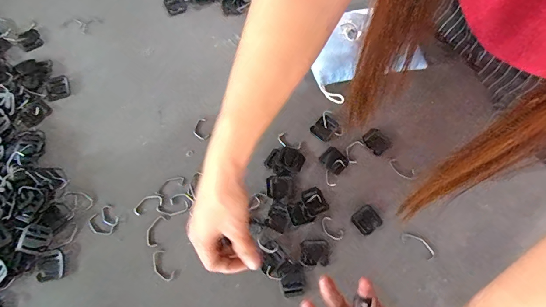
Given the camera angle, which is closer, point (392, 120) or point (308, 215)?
point (308, 215)

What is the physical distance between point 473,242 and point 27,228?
1.762 ft

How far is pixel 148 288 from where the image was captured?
1.323 ft

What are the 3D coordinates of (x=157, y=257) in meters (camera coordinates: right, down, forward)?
(-0.139, 0.125, 0.414)

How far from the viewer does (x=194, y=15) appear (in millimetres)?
547

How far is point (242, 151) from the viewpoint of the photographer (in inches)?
12.70

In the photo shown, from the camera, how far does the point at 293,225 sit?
42.6 cm

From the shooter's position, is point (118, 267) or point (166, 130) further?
point (166, 130)

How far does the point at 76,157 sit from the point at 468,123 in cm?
51.8

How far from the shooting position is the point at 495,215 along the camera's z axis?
17.16 inches

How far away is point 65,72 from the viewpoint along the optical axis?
50.2 cm

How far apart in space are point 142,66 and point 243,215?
306mm

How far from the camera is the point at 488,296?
11.33 inches

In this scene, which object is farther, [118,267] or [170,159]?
[170,159]

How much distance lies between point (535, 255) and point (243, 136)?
257 millimetres

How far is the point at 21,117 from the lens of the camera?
470 millimetres

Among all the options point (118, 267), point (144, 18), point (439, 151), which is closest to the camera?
point (118, 267)

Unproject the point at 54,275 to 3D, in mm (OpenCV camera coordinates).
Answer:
(-256, 143, 406)

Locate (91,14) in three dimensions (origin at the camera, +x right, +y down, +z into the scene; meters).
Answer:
(-0.284, -0.218, 0.541)

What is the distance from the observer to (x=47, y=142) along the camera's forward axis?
1.497 ft

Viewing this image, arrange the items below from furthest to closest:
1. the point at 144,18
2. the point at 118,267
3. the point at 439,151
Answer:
the point at 144,18 > the point at 439,151 > the point at 118,267

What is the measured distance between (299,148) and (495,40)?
0.846 feet

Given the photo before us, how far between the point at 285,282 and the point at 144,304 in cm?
16.4
